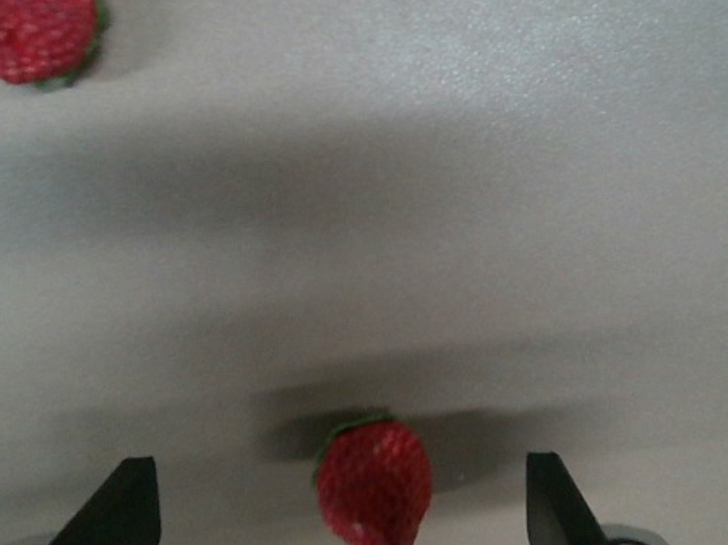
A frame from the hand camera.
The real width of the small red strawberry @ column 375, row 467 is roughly 30 mm.
